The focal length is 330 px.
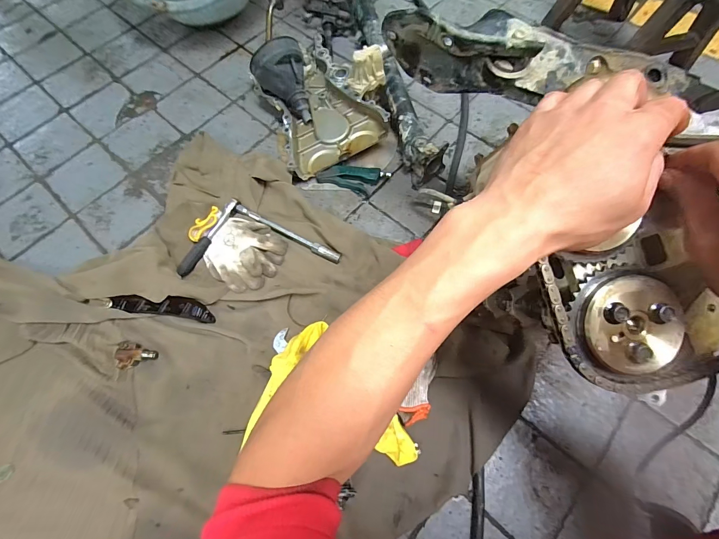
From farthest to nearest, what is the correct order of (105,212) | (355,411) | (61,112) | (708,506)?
(61,112) → (105,212) → (708,506) → (355,411)

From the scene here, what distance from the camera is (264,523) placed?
0.189 metres

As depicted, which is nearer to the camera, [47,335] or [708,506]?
[708,506]

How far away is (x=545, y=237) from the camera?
202mm

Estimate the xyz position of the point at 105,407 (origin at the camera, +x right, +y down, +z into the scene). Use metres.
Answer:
(-0.423, 0.230, 0.555)

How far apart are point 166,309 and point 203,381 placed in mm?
160

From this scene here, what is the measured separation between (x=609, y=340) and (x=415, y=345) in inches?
6.06

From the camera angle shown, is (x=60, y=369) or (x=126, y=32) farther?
(x=126, y=32)

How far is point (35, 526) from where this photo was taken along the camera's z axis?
1.629ft

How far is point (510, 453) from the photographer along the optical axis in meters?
0.539

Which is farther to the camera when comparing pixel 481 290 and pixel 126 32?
pixel 126 32

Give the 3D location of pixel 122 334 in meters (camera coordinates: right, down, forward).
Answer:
(-0.427, 0.117, 0.600)

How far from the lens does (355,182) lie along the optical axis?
2.363 ft

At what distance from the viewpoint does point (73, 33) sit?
86.2 centimetres

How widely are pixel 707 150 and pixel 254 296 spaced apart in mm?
605

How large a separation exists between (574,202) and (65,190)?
92.7cm

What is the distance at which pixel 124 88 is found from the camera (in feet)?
2.649

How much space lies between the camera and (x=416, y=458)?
0.534 m

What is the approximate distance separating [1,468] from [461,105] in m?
1.096

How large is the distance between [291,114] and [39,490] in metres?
0.794

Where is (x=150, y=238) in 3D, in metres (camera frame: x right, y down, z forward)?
(-0.415, -0.062, 0.661)

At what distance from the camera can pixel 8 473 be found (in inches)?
20.52

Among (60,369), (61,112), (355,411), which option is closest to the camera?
(355,411)
